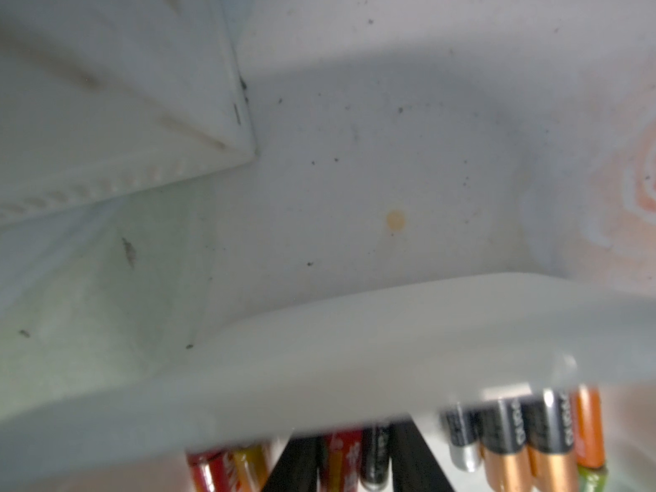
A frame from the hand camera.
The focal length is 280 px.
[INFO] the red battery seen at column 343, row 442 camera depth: 0.08 m
